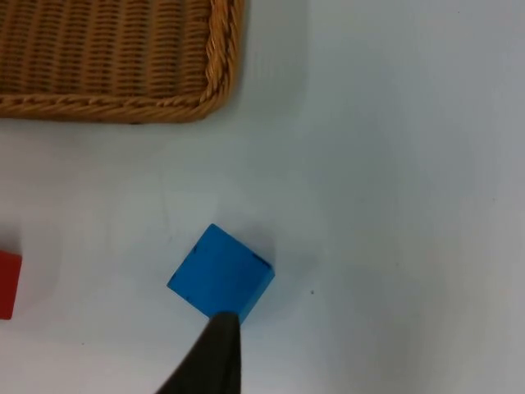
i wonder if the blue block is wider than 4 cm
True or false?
true
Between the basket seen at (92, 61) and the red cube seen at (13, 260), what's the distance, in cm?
16.6 cm
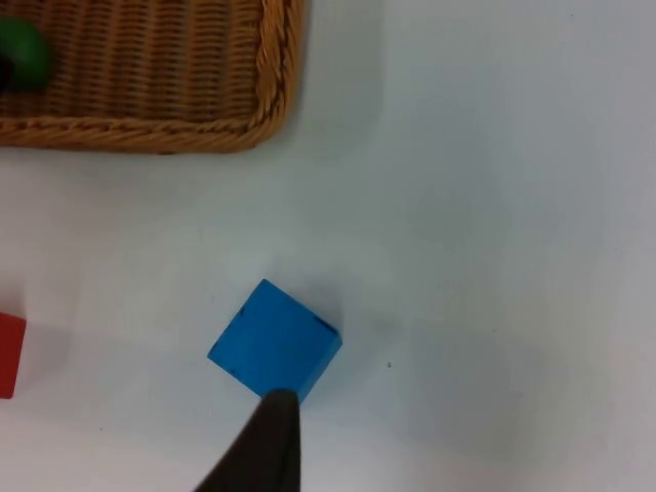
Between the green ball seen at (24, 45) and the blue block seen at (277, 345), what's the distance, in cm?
24.6 cm
